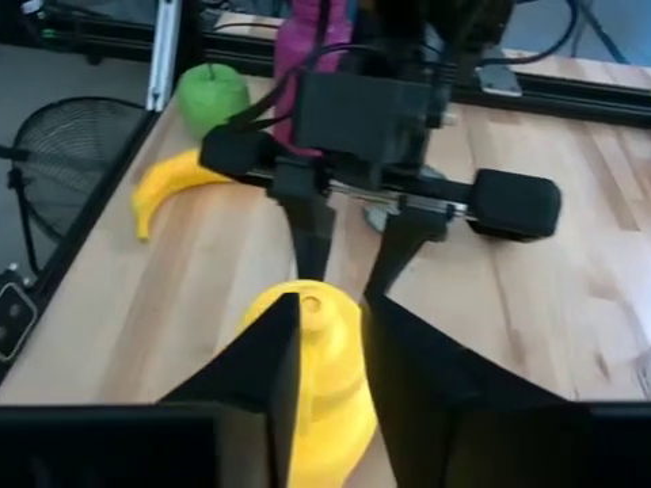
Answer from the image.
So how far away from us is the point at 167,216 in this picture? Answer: About 16.3 in
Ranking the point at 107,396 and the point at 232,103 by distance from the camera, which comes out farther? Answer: The point at 232,103
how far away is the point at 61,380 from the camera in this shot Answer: About 11.9 in
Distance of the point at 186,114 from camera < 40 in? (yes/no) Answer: Yes
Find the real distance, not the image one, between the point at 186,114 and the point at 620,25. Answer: About 146.3 in
